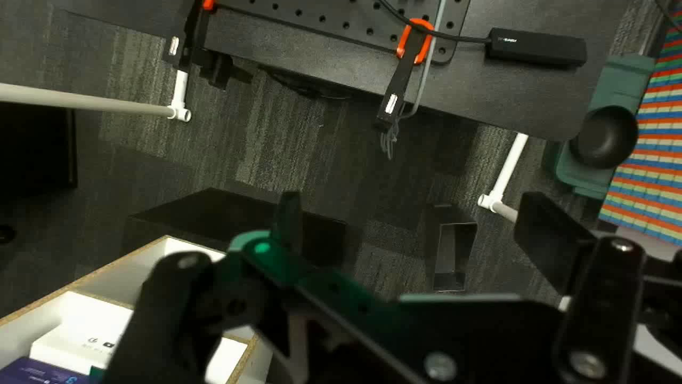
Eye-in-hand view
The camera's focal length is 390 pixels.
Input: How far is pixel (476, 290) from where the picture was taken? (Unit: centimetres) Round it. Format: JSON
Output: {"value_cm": 102}
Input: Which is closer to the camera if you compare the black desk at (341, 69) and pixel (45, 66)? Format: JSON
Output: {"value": "black desk at (341, 69)"}
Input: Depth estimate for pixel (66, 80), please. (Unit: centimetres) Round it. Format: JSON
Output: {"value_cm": 98}
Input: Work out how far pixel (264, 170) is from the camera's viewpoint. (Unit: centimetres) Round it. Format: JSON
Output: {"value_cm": 102}
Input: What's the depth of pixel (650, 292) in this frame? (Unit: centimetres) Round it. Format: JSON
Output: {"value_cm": 11}
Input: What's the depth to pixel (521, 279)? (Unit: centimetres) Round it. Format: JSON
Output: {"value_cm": 100}
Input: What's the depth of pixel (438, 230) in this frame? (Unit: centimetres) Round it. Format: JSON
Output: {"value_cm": 90}
